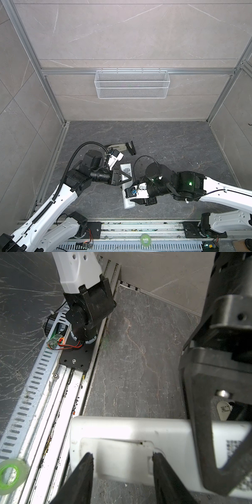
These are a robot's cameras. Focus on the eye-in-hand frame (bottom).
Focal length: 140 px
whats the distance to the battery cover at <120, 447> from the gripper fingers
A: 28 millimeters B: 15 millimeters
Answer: B: 15 millimeters
